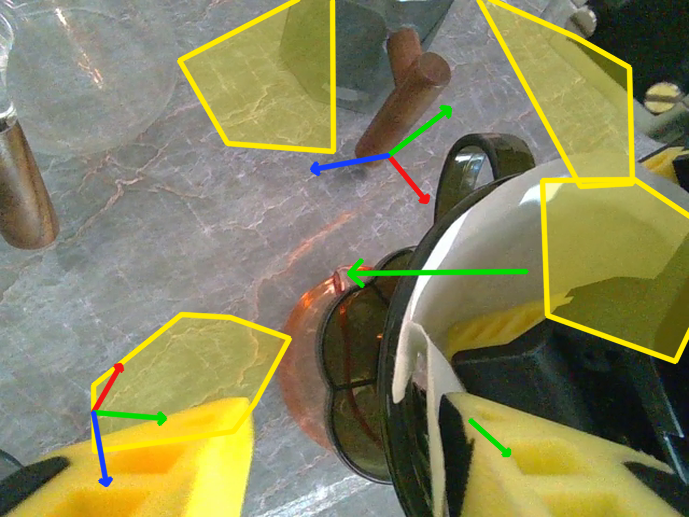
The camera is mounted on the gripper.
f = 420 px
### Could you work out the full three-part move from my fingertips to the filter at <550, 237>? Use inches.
2.0in to the right, then 1.2in up, then 1.2in forward

